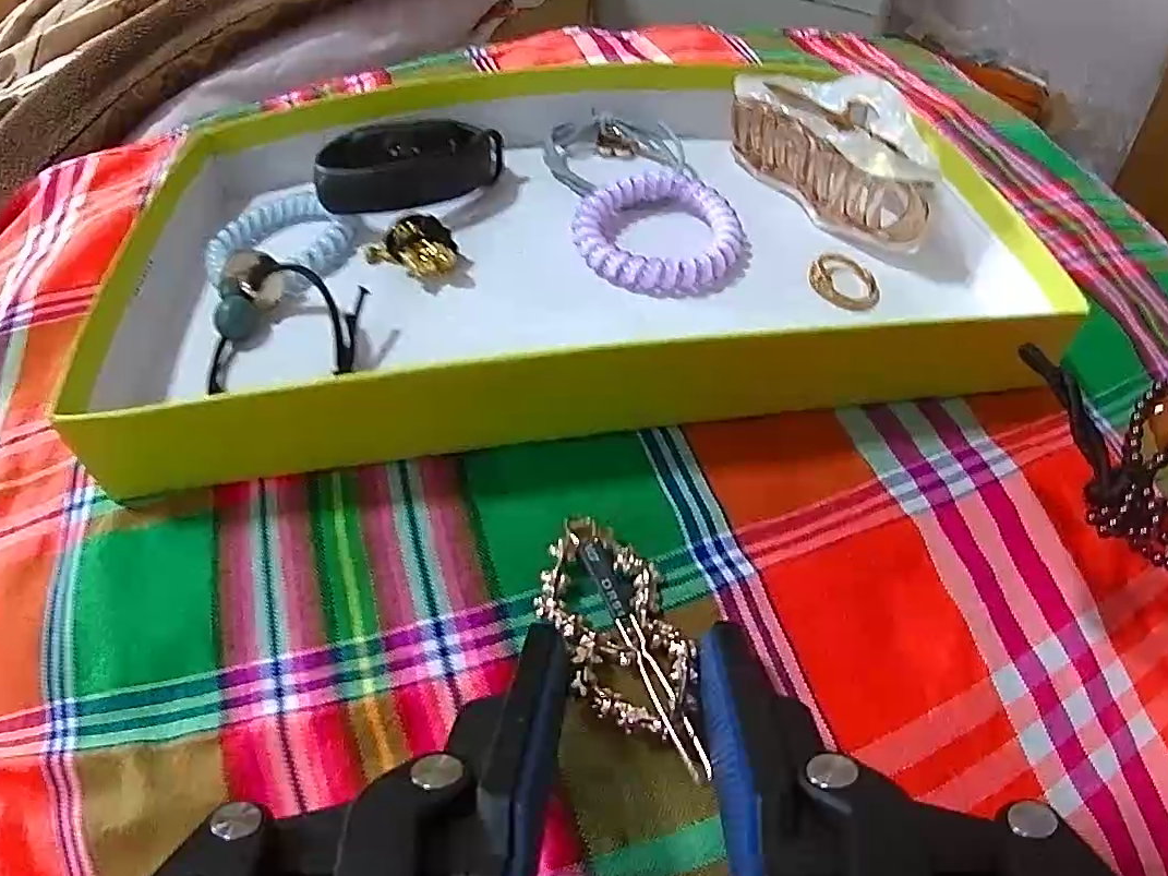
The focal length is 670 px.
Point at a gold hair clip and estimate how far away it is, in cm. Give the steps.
Position in the image: (625, 648)
Edges: (562, 531), (681, 761)
Span in the image = √((681 - 562)² + (761 - 531)²) = 259 px
Actual span ≈ 5.3 cm
Distance = focal length × actual span / span in the image = 670 × 5.3 / 259 = 13.7 cm
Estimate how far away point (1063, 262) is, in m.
0.221
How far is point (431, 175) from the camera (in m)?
0.191
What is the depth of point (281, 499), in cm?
14.6
